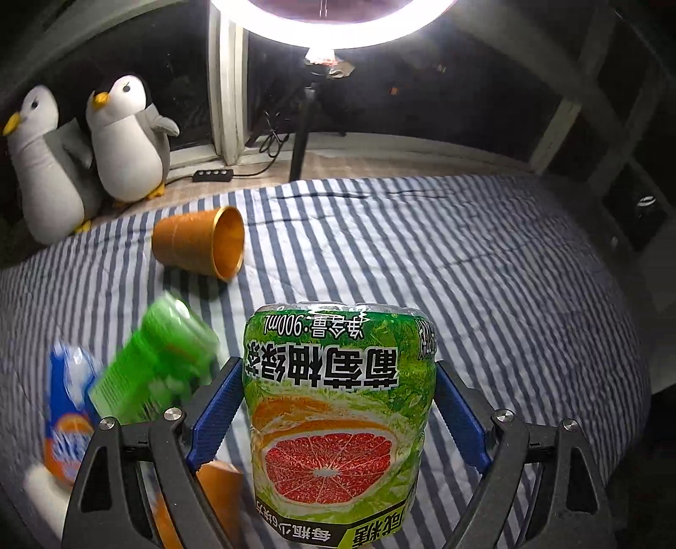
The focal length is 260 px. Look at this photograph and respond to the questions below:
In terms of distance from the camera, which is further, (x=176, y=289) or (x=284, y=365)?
(x=176, y=289)

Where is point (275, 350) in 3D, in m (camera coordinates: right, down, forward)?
(-0.021, 0.021, 0.083)

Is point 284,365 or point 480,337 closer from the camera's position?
point 284,365

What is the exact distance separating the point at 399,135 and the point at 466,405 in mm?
572

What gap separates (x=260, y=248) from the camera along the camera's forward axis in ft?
0.931

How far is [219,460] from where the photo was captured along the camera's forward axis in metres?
0.164

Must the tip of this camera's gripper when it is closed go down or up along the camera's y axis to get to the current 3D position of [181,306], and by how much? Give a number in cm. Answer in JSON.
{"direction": "up", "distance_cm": 2.0}

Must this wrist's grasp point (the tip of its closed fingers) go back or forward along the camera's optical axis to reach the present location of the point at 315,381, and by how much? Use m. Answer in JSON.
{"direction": "back", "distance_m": 0.052}

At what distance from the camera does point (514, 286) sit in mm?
314

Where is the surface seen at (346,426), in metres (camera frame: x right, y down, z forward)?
(0.002, 0.045, 0.075)

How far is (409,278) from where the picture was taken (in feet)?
0.959

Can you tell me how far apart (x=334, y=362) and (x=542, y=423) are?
1.040 feet

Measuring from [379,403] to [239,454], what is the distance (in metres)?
0.167

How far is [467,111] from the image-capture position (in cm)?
46.1

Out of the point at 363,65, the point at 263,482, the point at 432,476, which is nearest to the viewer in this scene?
the point at 263,482

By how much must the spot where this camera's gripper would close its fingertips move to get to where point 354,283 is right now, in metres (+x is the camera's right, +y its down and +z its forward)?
(0.016, -0.039, 0.146)

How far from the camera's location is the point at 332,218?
0.326 metres

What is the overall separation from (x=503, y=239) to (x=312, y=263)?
0.319 meters

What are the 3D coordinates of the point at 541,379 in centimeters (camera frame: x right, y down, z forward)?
(26.0, 11.8, 24.3)

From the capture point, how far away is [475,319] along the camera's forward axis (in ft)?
0.906

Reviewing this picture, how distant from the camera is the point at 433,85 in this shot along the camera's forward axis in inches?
15.34

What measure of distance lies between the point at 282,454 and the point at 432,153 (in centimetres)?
62.2

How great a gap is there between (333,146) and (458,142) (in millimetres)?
350

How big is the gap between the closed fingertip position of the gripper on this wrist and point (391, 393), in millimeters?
54

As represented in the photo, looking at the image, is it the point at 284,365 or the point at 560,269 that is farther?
the point at 560,269

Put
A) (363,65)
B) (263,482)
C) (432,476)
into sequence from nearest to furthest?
(263,482) < (432,476) < (363,65)

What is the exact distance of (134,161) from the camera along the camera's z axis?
0.251 m
